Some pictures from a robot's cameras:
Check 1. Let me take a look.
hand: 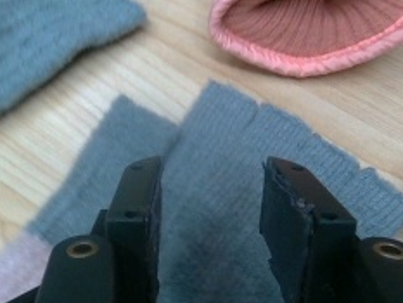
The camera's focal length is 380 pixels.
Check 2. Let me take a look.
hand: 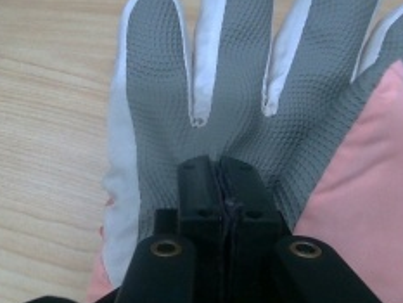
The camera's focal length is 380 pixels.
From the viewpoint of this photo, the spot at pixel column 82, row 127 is 7.8 inches away.
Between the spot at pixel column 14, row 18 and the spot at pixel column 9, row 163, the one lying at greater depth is the spot at pixel column 14, row 18.
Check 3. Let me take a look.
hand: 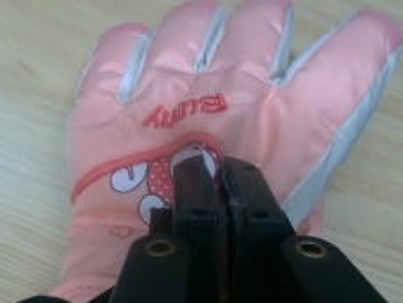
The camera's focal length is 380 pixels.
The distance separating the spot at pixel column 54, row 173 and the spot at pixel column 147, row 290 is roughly 3.9 inches.
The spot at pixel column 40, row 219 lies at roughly 5.3 inches from the camera.
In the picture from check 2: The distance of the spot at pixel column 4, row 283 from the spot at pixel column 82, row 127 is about 3.3 inches.
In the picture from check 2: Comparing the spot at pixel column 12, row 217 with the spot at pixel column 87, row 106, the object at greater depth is the spot at pixel column 87, row 106.
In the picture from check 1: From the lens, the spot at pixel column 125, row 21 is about 7.1 inches away.
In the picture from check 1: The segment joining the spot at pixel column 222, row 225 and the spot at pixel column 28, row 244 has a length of 2.8 inches.
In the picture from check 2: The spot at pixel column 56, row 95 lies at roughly 8.2 inches from the camera.
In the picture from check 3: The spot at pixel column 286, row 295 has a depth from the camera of 2.7 inches.
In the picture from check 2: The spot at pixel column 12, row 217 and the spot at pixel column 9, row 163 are 1.2 inches apart.
